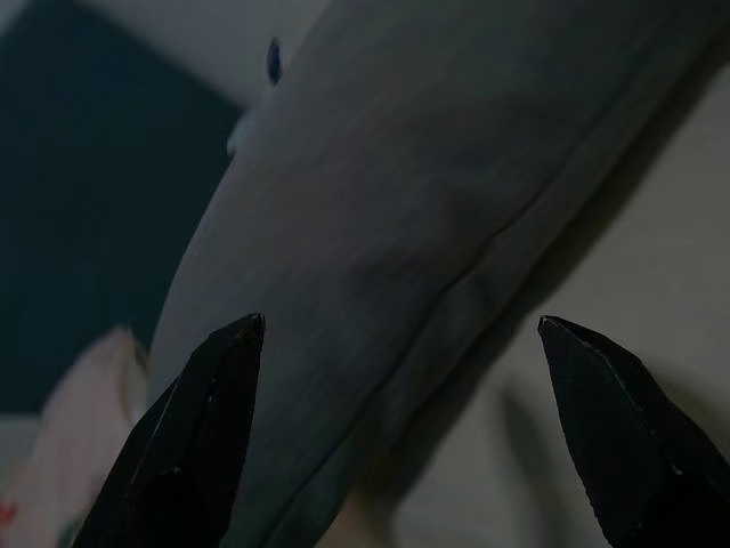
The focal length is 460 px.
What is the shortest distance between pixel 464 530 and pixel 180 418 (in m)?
0.139

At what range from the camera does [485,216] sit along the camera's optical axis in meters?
0.158

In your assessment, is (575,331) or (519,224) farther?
(519,224)

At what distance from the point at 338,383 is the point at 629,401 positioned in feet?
0.309

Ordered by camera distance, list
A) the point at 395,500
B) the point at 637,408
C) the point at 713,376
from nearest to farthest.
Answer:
the point at 637,408 < the point at 713,376 < the point at 395,500

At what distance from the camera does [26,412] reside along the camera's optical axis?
2.716 ft

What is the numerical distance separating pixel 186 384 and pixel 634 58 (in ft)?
0.578

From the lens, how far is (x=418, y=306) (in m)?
0.156

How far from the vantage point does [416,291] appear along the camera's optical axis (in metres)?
0.155

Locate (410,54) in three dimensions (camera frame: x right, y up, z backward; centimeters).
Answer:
(1.6, 7.3, -15.8)

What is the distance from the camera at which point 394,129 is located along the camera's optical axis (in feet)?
0.508

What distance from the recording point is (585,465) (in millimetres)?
91

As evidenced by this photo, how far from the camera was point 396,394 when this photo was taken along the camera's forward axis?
164 mm

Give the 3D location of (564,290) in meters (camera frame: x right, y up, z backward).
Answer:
(0.080, -0.009, -0.185)

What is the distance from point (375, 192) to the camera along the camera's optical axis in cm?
15.4

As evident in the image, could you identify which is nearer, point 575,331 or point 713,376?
point 575,331

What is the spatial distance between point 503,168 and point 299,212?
72 mm

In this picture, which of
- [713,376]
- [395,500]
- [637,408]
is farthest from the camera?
[395,500]

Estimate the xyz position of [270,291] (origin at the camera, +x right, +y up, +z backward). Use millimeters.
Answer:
(-33, -8, -162)

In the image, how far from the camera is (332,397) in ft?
0.505

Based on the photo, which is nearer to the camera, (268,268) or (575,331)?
(575,331)

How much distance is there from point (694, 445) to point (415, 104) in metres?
0.121

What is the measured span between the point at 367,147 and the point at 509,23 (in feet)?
0.199
